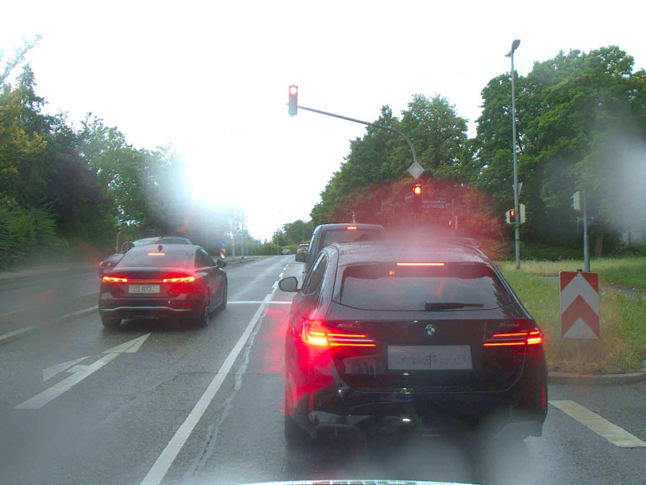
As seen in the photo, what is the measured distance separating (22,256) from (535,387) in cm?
3337

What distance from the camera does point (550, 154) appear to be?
4302cm

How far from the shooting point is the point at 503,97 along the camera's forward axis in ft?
167

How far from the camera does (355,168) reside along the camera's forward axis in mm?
66295

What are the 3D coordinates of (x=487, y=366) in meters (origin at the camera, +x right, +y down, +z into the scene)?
(1.05, 0.75, 4.12)

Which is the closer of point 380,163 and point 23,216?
point 23,216

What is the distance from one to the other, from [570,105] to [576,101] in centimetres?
207

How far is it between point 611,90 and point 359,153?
29749mm

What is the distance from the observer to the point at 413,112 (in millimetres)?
60982

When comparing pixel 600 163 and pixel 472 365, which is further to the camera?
pixel 600 163

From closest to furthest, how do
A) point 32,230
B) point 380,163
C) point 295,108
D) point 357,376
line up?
point 357,376 → point 295,108 → point 32,230 → point 380,163

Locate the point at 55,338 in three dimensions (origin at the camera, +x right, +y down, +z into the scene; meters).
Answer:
(-4.22, 1.45, 10.35)

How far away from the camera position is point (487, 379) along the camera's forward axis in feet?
13.9

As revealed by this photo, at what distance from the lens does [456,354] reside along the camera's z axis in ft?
13.6

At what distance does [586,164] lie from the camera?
19663mm

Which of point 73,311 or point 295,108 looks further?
point 295,108

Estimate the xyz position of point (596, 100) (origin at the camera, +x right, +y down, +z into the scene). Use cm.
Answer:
(1756, -871, 4162)

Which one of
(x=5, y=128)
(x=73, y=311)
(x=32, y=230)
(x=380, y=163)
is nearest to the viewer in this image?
(x=73, y=311)

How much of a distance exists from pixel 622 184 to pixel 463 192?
37.0 m

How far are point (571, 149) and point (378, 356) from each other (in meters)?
45.5

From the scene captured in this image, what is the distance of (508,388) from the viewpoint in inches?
165

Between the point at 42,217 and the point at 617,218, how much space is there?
29.8 m

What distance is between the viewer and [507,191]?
157ft
